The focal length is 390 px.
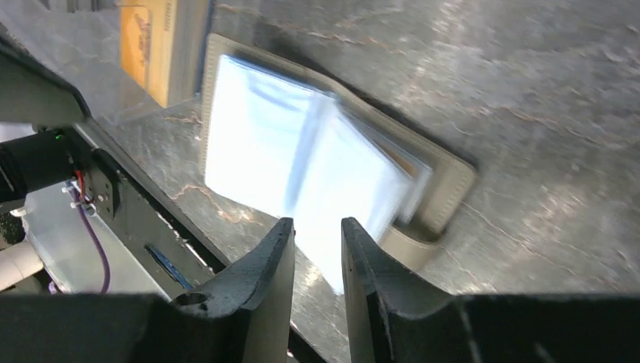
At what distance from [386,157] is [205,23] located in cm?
15.3

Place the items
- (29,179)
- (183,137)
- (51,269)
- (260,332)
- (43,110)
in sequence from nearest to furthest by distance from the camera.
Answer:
(260,332) → (43,110) → (183,137) → (29,179) → (51,269)

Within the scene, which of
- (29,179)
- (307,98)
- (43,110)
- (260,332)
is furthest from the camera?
(29,179)

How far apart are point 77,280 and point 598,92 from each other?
0.84 m

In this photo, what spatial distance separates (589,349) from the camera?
0.102 feet

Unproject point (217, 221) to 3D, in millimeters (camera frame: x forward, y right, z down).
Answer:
(334, -88, 34)

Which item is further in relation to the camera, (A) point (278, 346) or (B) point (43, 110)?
(B) point (43, 110)

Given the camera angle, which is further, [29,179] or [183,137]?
[29,179]

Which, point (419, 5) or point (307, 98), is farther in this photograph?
point (307, 98)

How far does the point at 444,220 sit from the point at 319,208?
0.07 metres

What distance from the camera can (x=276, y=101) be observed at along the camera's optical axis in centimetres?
20.9

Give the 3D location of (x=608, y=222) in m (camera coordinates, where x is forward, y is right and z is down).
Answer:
(0.149, 0.112, 0.016)

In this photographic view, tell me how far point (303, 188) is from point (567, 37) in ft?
0.48

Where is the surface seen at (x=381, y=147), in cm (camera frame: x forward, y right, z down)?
(18.6, 2.9, -1.6)

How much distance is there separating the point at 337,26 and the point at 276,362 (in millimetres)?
156

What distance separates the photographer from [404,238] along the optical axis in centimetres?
19.1

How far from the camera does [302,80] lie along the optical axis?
0.707 ft

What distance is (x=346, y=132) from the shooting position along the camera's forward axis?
0.624 feet

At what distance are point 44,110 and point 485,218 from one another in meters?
0.19

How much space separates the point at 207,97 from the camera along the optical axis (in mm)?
234

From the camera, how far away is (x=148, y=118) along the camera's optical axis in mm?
342

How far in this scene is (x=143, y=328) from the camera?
0.108 ft

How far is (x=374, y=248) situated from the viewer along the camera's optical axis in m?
0.11
